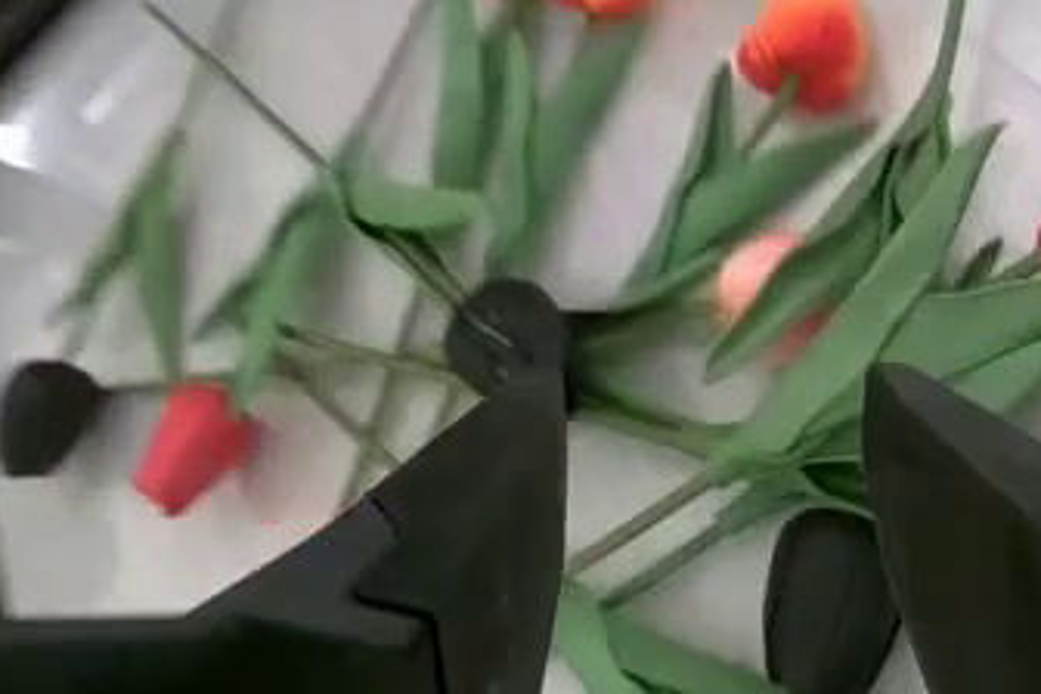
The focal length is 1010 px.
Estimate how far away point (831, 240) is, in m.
0.252
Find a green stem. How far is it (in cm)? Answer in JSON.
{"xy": [639, 528], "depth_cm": 28.6}
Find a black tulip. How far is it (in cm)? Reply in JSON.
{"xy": [831, 624], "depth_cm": 23.3}
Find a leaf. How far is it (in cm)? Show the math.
Pixel: (878, 302)
Edges: (749, 462), (981, 172)
Size in pixels = √((981 − 749)² + (462 − 172)²) = 371 px
True size ≈ 9.3 cm
Distance = focal length × true size ÷ size in pixels = 1010 × 9.3 ÷ 371 = 25.3 cm
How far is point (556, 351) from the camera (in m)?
0.269
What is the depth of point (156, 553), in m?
0.374
